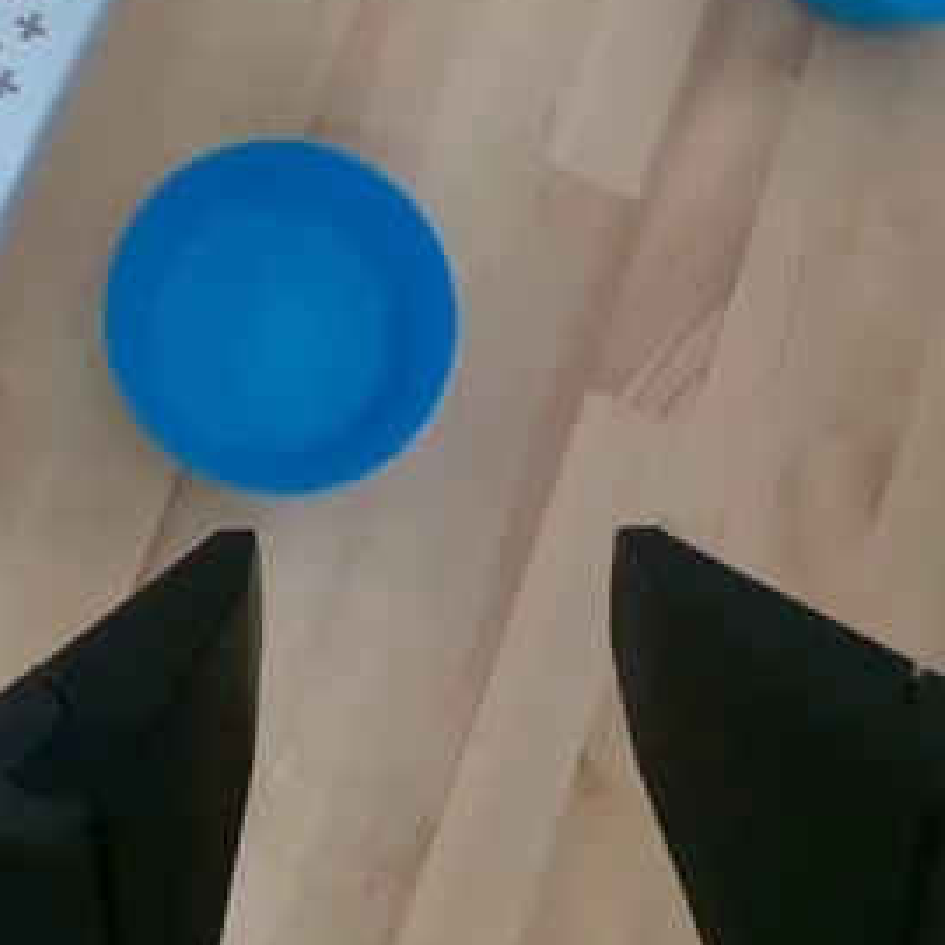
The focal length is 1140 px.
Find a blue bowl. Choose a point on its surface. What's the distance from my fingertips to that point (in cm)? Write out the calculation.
Where the fingertips would meet: pixel (446, 590), depth ~ 11.0 cm
Blue bowl: pixel (281, 288), depth ~ 42.6 cm
Ahead = object depth - fingertip depth = 42.6 - 11.0 = 31.6 cm
Right of the fingertips ~ -3.3 cm
Down from the fingertips ~ -5.8 cm
Distance = sqrt(ahead**2 + right**2 + down**2) = sqrt(31.6**2 + (-3.3)**2 + (-5.8)**2) = 32.3 cm
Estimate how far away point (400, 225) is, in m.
0.404
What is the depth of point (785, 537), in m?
0.466
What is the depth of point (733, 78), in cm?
47.3
